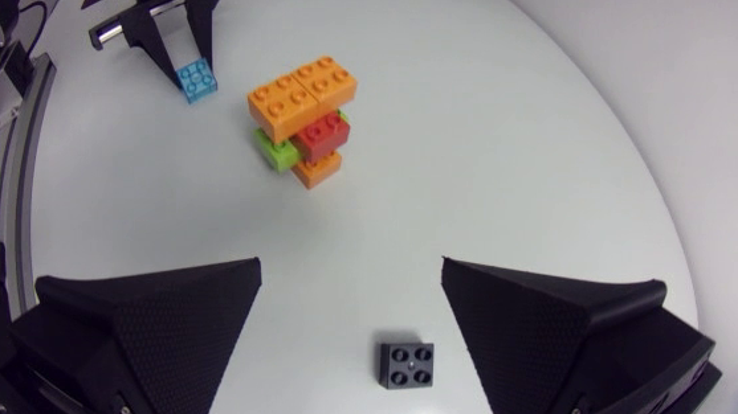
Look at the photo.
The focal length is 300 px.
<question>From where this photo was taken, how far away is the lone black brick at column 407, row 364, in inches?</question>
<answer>6.9 inches</answer>
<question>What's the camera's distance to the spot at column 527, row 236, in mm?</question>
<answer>258 millimeters</answer>
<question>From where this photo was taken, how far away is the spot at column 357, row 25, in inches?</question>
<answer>13.0 inches</answer>
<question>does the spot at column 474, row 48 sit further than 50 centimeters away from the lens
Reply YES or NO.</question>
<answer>NO</answer>
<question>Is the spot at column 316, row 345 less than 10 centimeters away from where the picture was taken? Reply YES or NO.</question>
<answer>NO</answer>
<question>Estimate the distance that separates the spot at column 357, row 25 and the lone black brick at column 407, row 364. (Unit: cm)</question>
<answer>36.5 centimeters</answer>
